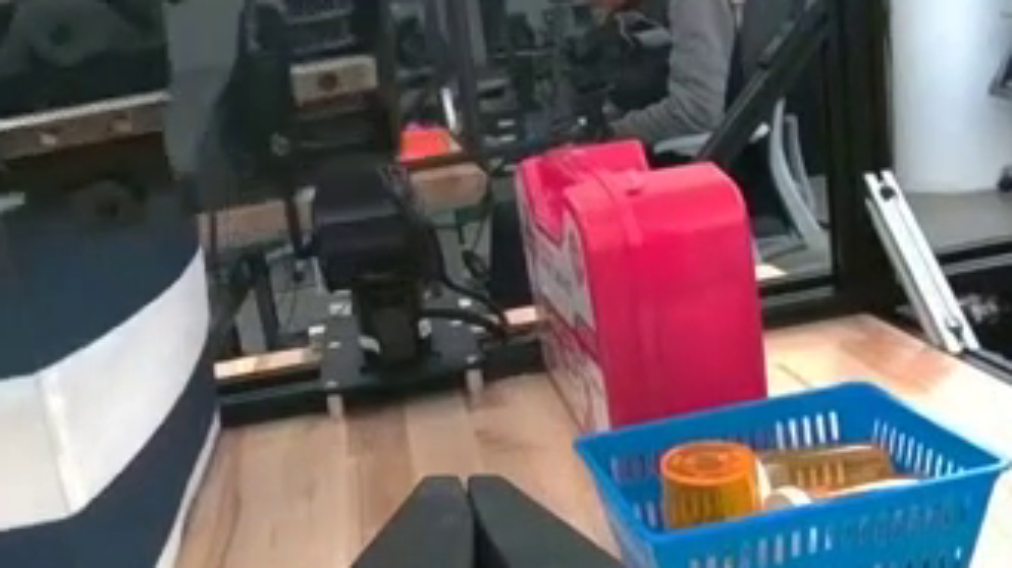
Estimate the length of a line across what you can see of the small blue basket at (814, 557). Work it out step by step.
Actual size ≈ 15.8 cm
Edge pixels: (617, 542), (1007, 461)
Apparent size = √((1007 - 617)² + (542 - 461)²) = 398 px
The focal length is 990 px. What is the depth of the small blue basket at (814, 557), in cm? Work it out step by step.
Distance from the camera = focal length · actual size / apparent size = 990 · 15.8 / 398 = 39.3 cm
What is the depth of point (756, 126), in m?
0.710
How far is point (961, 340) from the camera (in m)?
0.663
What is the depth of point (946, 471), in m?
0.425
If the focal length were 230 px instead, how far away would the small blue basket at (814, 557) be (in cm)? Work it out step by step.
Distance from the camera = focal length · actual size / apparent size = 230 · 15.8 / 398 = 9.1 cm
